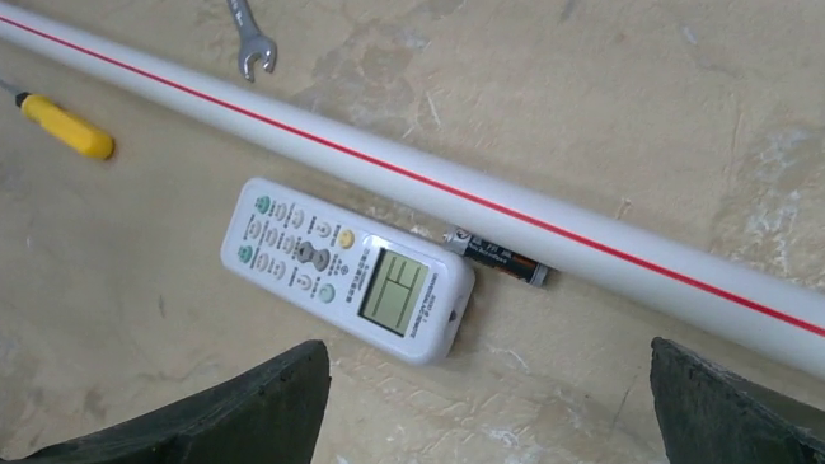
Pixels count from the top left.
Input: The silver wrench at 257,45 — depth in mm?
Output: 304 millimetres.
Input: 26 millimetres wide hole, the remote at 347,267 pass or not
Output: Nope.
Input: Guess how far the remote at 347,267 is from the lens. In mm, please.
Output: 238 millimetres.
